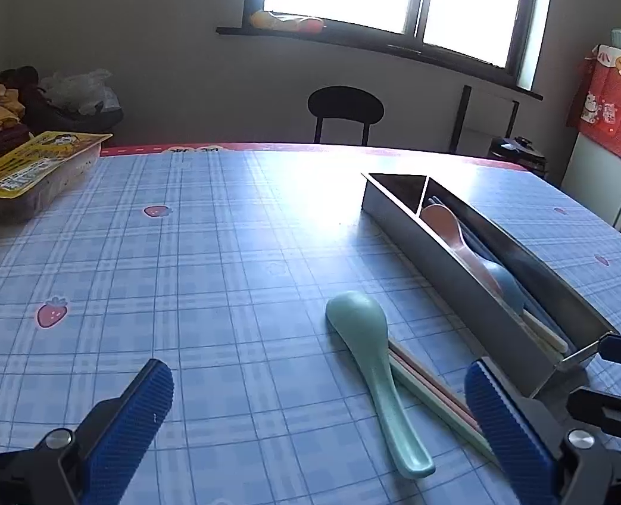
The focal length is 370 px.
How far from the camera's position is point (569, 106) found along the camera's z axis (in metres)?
1.560

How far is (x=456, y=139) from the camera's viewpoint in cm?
150.2

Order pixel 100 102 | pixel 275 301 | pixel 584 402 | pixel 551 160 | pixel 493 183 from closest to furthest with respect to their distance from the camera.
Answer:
1. pixel 584 402
2. pixel 275 301
3. pixel 493 183
4. pixel 100 102
5. pixel 551 160

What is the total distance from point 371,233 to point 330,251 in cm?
6.0

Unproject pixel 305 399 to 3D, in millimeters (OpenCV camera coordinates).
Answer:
(-3, 79, 187)

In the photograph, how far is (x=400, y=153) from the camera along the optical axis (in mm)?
621

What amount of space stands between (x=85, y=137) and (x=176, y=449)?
0.417 metres

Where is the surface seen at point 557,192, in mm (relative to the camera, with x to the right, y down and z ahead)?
(501, -125, 617)

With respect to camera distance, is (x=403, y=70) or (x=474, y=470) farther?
(x=403, y=70)

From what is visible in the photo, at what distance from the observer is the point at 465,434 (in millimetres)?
170

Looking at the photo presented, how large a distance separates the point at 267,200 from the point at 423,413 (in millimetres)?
271

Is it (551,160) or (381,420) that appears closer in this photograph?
(381,420)

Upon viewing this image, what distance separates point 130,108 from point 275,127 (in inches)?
20.35

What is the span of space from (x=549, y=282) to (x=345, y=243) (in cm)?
18.6

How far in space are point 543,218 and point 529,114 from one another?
4.809 feet

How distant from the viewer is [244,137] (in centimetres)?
123.6

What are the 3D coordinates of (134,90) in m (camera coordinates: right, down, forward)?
(-0.577, -0.534, 1.021)

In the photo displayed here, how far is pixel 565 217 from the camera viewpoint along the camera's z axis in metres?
0.507

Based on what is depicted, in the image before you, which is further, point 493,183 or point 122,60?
point 122,60

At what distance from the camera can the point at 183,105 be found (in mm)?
1106

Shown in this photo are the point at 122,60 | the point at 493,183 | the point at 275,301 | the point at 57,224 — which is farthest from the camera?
the point at 122,60

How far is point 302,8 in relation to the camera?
1154 millimetres

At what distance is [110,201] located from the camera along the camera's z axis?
1.138 ft
